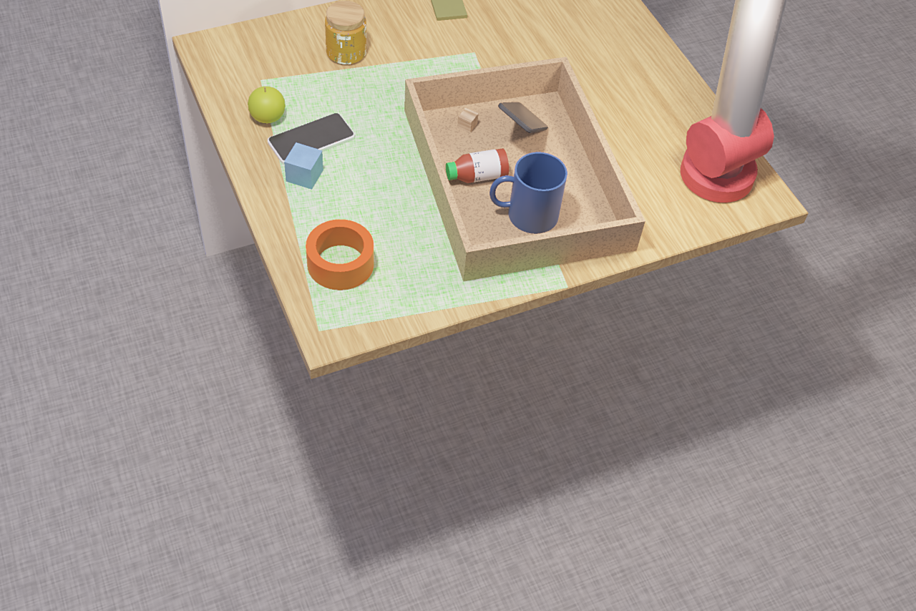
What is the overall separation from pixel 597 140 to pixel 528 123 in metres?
0.12

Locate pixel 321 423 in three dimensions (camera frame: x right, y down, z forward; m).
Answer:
(-0.289, 0.251, 2.398)

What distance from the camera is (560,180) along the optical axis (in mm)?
1865

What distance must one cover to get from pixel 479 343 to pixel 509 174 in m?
0.66

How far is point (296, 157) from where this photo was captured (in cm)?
189.5

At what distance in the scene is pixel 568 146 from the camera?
2.01m

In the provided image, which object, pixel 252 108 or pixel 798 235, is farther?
pixel 798 235

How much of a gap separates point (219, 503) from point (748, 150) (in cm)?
122.9

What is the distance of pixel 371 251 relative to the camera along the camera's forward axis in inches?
70.29

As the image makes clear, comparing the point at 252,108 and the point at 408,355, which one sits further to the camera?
the point at 408,355

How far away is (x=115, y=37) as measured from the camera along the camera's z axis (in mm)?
3072

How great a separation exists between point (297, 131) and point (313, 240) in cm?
28.6

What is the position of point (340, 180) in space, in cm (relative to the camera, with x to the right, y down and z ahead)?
(-20.1, -21.3, 193.5)

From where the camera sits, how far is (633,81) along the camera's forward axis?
2.13 meters

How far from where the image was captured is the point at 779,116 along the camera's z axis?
304.9cm

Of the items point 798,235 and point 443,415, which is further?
point 798,235

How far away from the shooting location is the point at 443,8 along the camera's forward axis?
2210mm
